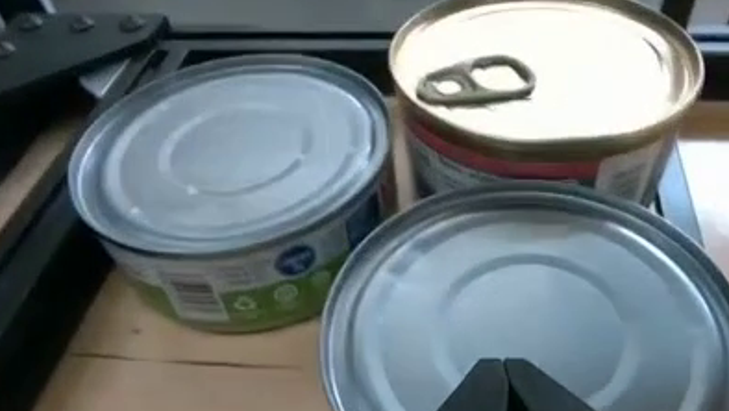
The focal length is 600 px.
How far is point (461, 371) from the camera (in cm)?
12.2
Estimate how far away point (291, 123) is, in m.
0.171
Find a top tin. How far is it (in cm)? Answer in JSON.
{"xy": [230, 156], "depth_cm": 16.4}
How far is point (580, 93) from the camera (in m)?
0.162
